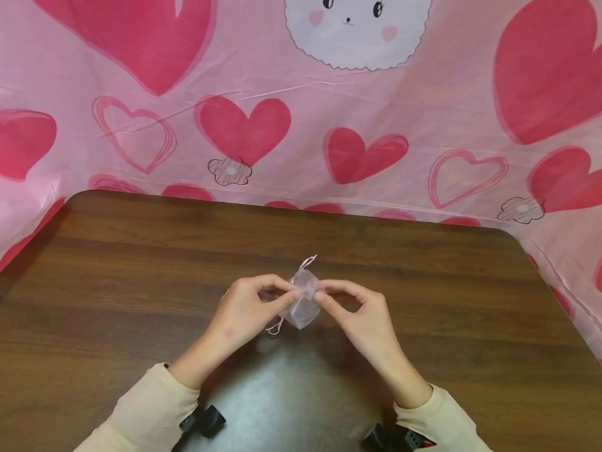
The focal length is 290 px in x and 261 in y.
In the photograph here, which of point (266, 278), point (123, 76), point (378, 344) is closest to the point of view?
point (378, 344)

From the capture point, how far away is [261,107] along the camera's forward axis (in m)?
0.468

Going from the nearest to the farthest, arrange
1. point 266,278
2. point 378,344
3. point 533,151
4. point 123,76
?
point 378,344 < point 266,278 < point 123,76 < point 533,151

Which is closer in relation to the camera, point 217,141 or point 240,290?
point 240,290

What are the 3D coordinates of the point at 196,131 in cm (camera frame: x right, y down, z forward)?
(-18.3, -18.4, 50.5)

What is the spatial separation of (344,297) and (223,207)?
0.371 meters

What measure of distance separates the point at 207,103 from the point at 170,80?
6.1 centimetres

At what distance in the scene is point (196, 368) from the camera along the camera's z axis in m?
0.300

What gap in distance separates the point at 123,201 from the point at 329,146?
0.457m

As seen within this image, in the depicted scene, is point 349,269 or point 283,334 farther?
point 349,269

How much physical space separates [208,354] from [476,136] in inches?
21.78

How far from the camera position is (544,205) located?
61.3cm

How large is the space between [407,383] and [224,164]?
1.598ft

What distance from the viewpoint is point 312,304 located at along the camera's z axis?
387 millimetres

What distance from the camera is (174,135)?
1.678ft

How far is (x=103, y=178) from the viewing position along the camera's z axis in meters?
0.606

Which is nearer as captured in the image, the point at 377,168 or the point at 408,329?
the point at 408,329

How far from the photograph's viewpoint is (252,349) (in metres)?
0.445

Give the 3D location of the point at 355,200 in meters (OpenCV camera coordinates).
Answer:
(0.119, -0.063, 0.639)

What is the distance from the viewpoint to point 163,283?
1.622ft

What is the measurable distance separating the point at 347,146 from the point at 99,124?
0.449 m

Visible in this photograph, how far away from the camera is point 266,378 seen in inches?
16.32

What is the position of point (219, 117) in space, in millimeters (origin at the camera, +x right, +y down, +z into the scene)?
(-137, -202, 485)
